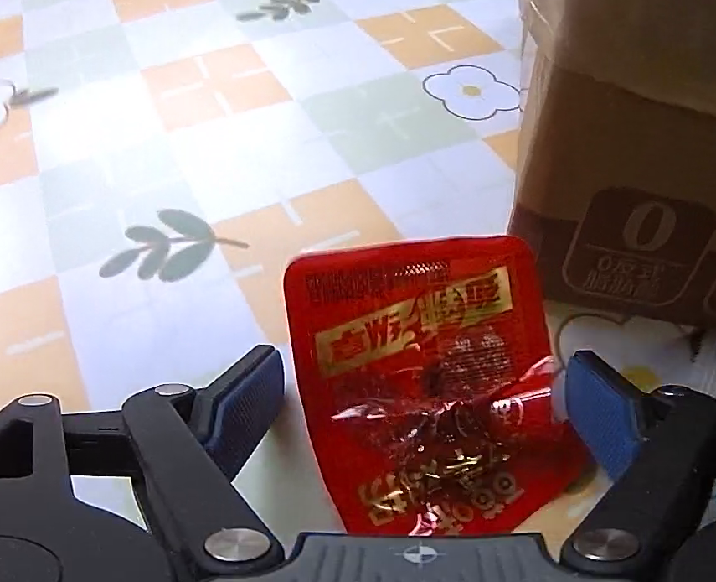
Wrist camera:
Input: Quick one: depth of point (x=554, y=262)?
Output: Along the camera's viewing axis, point (x=554, y=262) is 0.173 m out.
Input: point (x=611, y=180) further than 0.061 m from cam
(Y/N)
Output: Y
Input: Tell me the distance between the camera and point (x=476, y=242).
Output: Point (x=476, y=242) is at a depth of 0.152 m.
Input: How far away does point (x=37, y=272) sit from the point where this was shot?
Output: Point (x=37, y=272) is at a depth of 0.200 m.
Input: Depth estimate for point (x=203, y=80), please.
Output: Looking through the camera, point (x=203, y=80) is about 0.270 m away.
Input: How far into the scene is point (x=640, y=429), counting from the camera?
Output: The distance from the camera to point (x=640, y=429) comes out to 0.100 m.
Input: How far does point (x=691, y=150) lie from the point of view of this shot?
Output: The camera is separated from point (x=691, y=150) by 0.129 m.
